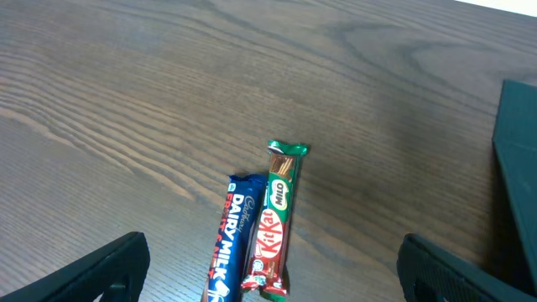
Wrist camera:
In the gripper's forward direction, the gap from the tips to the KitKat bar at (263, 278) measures 0.088 metres.
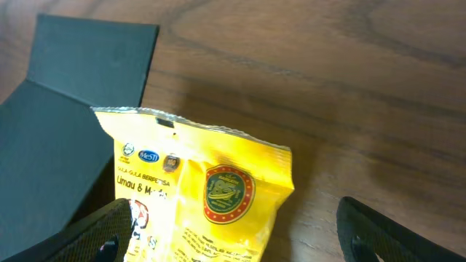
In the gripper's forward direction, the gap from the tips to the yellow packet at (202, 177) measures 0.022 metres.
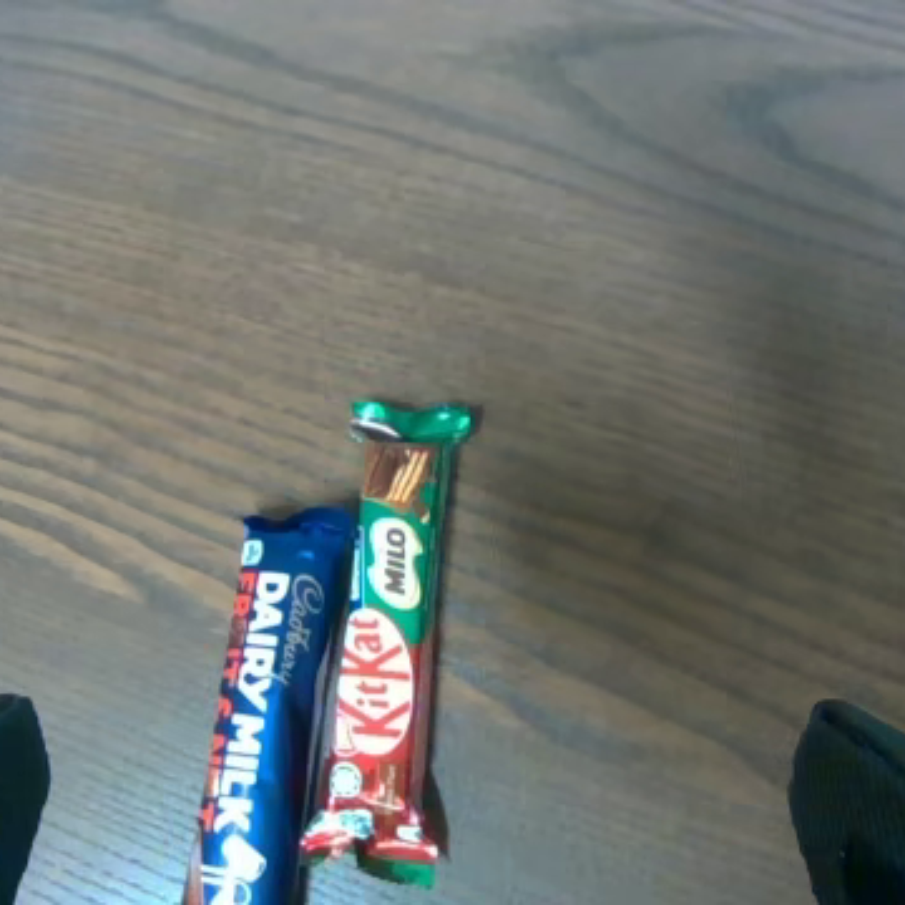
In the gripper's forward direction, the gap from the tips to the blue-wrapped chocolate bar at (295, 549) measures 0.141 metres.
